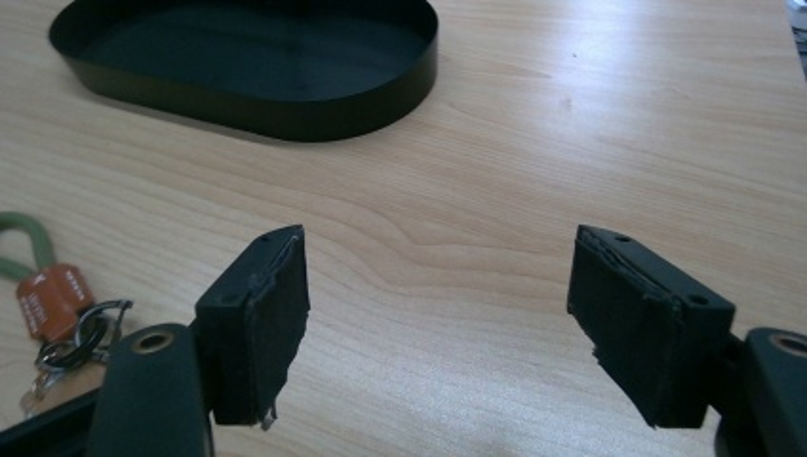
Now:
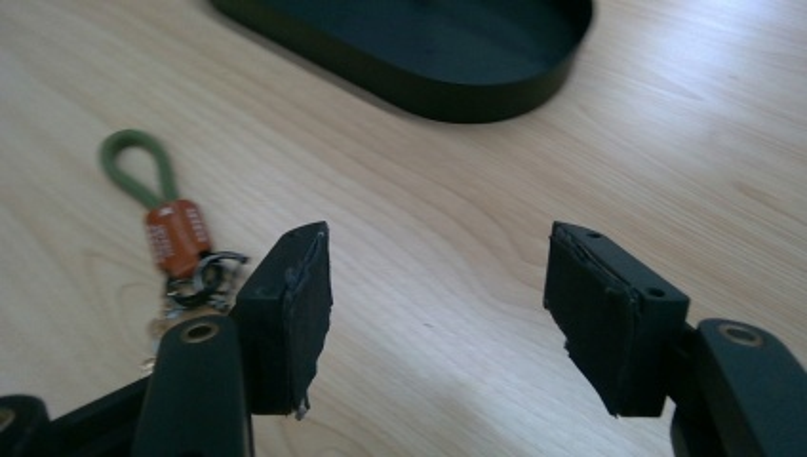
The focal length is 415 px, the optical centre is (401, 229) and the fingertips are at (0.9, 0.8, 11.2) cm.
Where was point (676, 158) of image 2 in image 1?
[540, 127]
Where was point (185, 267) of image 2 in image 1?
[63, 329]
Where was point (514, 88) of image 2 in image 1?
[383, 92]
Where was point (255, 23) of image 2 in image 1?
[132, 95]
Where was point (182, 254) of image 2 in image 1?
[59, 317]
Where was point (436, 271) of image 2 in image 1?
[331, 273]
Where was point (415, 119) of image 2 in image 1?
[297, 145]
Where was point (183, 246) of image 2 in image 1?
[60, 309]
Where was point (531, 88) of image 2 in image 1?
[398, 89]
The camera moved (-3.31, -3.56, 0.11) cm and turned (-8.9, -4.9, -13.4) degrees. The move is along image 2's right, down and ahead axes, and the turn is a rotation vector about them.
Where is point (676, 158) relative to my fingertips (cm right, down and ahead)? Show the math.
Same point in image 1: (540, 127)
Lens distortion: small
Corrected for the turn = (540, 127) rotated by (8.9, 4.9, 13.4) degrees = (618, 94)
Shift in y = 94 − 158 = -64 px
Pixels from centre = 94 − 229 = -135 px
Depth = (focal length × move down − pixels from centre × move ahead) / shift = (415 × (-3.56) − (-135) × 0.11) / (-64) = (-1477.4 − (-14.85)) / (-64) = -1462.55 / (-64) = 22.9 cm
Right of the camera ≈ 15.3 cm
Down from the camera ≈ -4.0 cm
Offset = (right, down, depth) − fingertips = (15.3, -4.0, 22.9) − (0.9, 0.8, 11.2) = (14.4, -4.8, 11.7) cm
Between the fingers? no
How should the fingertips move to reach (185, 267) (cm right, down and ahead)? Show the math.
Same point in image 1: (63, 329)
Lens distortion: small
Corrected for the turn = (63, 329) rotated by (8.9, 4.9, 13.4) degrees = (116, 189)
Shift in y = 189 − 267 = -78 px
Pixels from centre = 189 − 229 = -40 px
Depth = (focal length × move down − pixels from centre × move ahead) / shift = (415 × (-3.56) − (-40) × 0.11) / (-78) = (-1477.4 − (-4.4)) / (-78) = -1473 / (-78) = 18.9 cm
Right of the camera = (x − centre x) × depth / focal length = (185 − 401) × 18.9 / 415 = -9.8 cm
Down from the camera = (y − centre y) × depth / focal length = (267 − 229) × 18.9 / 415 = 1.7 cm
Offset = (right, down, depth) − fingertips = (-9.8, 1.7, 18.9) − (0.9, 0.8, 11.2) = (-10.7, 0.9, 7.7) cm
Between the fingers? no
